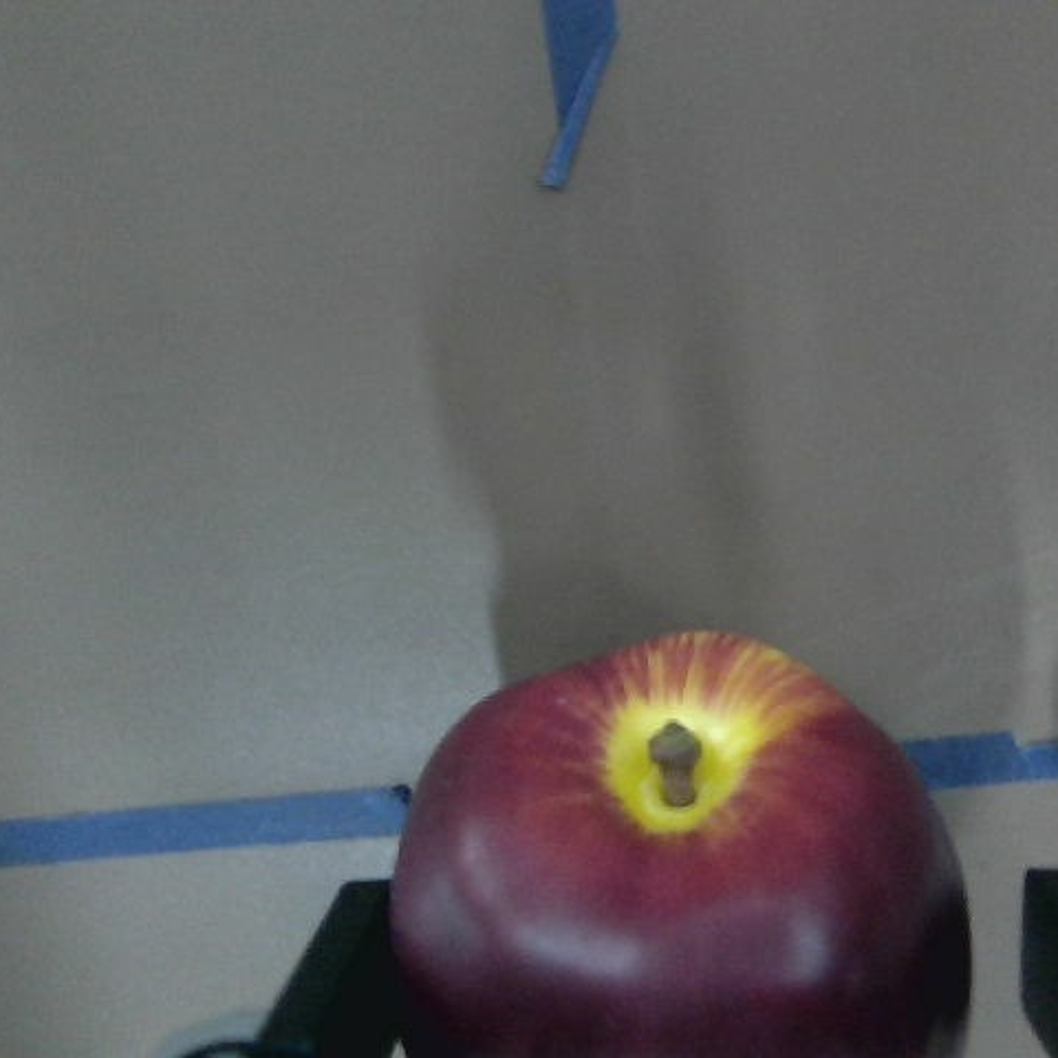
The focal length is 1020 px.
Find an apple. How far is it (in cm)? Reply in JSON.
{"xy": [671, 854], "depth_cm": 12.3}
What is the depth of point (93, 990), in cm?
20.1
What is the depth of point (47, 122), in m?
0.149
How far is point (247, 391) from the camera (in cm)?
15.9
